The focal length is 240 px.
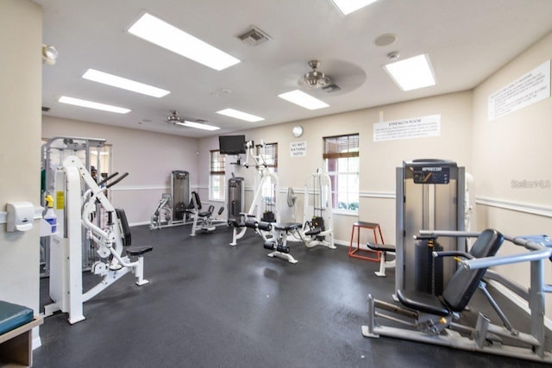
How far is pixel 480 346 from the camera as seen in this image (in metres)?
1.89

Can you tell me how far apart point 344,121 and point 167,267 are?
167 inches

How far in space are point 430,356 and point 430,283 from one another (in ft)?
2.69

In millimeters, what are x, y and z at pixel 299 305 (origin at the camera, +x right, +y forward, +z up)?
(256, 2633, -1311)

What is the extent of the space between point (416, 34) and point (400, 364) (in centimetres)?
284

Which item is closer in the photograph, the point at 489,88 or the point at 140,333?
the point at 140,333

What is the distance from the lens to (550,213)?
7.25 ft

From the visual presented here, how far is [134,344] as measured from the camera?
200cm

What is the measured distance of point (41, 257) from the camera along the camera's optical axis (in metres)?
3.79

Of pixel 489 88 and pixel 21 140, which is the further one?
pixel 489 88

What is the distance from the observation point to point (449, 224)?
2.56m

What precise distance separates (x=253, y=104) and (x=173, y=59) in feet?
6.32

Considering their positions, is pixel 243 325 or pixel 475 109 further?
pixel 475 109

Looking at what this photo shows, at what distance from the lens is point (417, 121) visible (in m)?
4.22

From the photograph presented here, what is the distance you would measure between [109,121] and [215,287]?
521cm

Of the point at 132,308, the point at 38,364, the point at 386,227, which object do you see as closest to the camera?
the point at 38,364

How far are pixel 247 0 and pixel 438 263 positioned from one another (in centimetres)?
298

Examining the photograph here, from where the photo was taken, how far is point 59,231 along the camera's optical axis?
2439 mm

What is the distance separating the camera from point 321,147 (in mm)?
5430

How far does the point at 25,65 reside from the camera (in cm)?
186

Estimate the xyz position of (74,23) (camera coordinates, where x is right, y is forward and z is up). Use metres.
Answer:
(-1.82, 2.21, 1.45)

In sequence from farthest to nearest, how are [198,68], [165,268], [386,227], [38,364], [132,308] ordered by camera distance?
[386,227] → [165,268] → [198,68] → [132,308] → [38,364]

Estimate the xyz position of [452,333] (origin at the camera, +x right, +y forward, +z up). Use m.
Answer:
(1.50, 2.07, -1.27)
